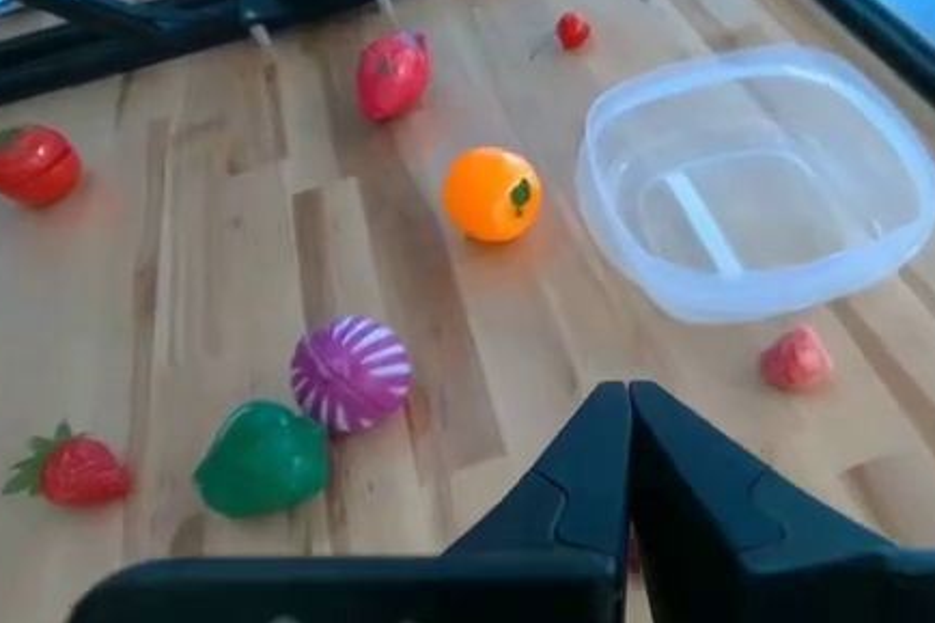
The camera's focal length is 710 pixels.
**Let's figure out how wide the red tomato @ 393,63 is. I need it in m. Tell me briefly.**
Maybe 0.047 m.

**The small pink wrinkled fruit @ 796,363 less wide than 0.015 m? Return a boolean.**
false

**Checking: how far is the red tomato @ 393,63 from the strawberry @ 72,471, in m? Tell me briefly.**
Close to 0.302 m.

